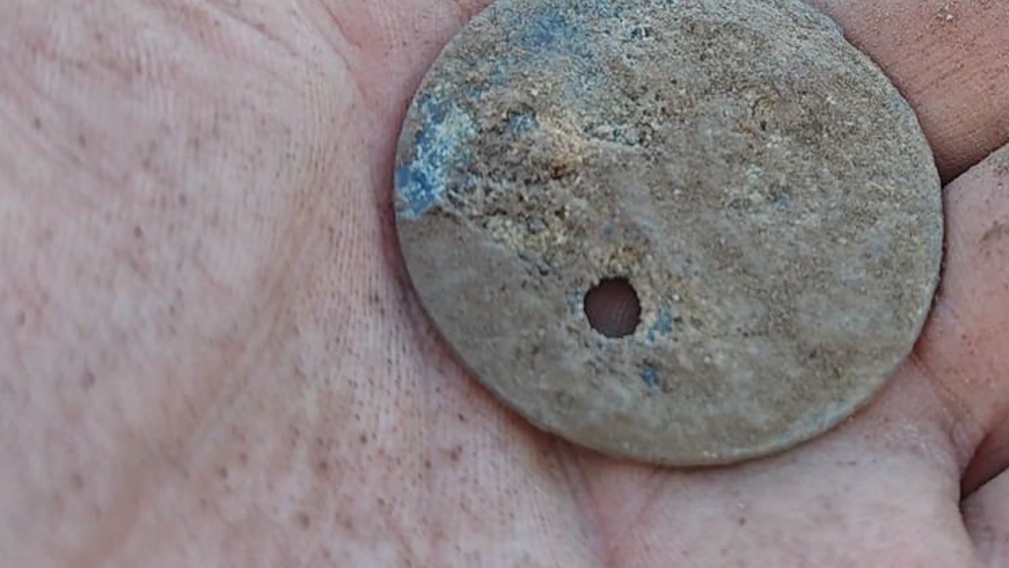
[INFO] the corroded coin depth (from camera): 5 inches
